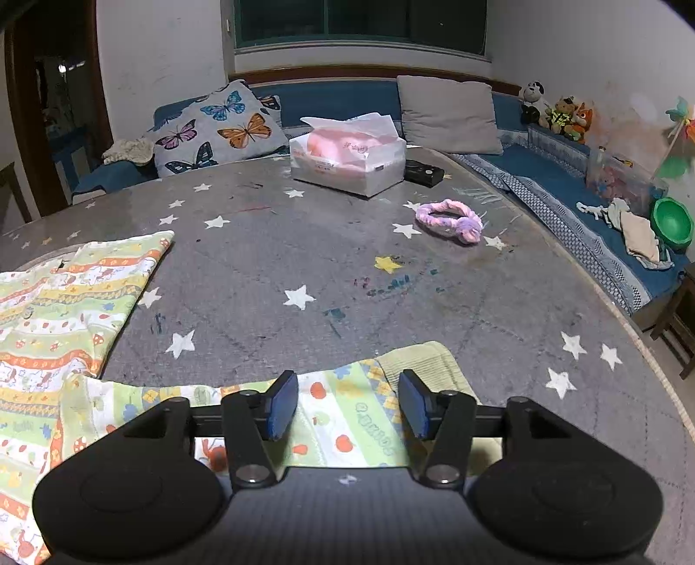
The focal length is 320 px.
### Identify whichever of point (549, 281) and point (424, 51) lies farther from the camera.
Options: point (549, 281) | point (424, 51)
point (424, 51)

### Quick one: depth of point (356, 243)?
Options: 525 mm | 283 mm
283 mm

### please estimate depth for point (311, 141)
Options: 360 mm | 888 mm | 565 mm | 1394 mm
360 mm

